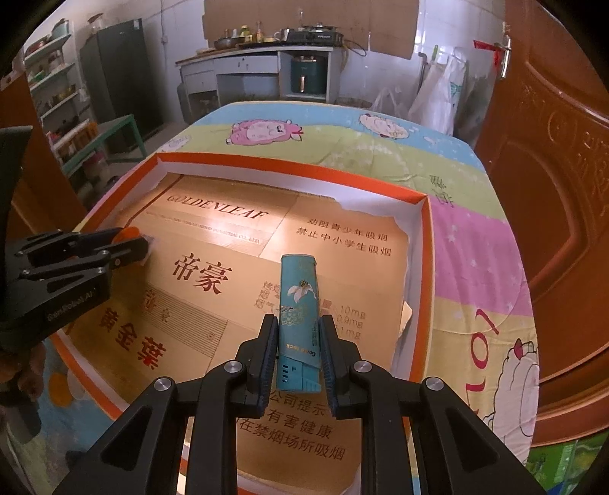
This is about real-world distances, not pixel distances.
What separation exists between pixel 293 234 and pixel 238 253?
0.146 feet

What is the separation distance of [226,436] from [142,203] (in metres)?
0.253

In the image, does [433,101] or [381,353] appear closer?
[381,353]

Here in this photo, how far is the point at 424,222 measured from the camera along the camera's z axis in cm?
16.1

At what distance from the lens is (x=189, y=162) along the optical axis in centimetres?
22.4

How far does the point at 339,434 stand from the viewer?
10.2 centimetres

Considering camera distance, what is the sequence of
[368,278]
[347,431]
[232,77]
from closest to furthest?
[347,431] → [368,278] → [232,77]

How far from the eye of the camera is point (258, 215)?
0.636 ft

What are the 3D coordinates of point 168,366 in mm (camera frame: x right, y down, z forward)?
(-85, 68, 122)

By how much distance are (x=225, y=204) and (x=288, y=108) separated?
0.304m

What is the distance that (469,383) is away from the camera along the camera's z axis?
113 mm

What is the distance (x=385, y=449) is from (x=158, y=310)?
0.159m

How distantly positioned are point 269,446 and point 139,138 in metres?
1.699

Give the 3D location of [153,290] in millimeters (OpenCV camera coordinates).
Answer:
(-110, 23, 151)

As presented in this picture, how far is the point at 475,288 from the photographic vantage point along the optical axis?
0.156 metres

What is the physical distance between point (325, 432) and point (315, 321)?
0.213 feet

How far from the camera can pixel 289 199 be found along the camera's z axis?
0.206 metres

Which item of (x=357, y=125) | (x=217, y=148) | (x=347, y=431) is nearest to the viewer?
(x=347, y=431)

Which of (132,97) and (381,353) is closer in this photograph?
(381,353)

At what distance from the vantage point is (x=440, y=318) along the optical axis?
143 millimetres

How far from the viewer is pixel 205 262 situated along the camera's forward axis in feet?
0.532

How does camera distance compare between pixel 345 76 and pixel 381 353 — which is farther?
pixel 345 76

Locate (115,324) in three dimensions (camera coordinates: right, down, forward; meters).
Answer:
(-0.143, 0.049, 0.136)
